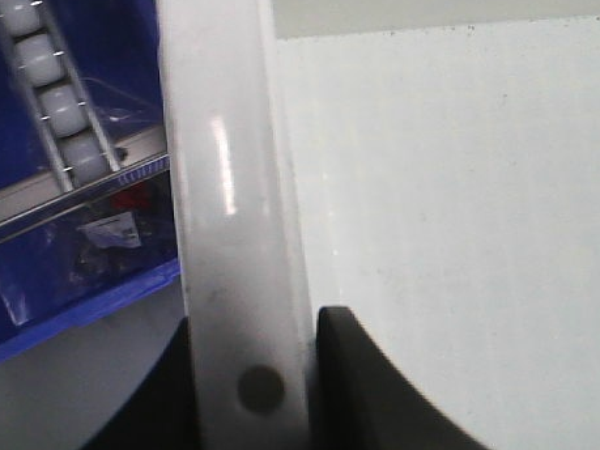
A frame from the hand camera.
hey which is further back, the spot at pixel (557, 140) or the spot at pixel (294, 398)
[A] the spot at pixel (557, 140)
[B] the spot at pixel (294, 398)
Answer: A
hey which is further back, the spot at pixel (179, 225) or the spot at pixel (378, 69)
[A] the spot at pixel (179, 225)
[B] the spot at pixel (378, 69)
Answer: B
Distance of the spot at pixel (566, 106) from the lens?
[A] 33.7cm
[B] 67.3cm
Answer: A
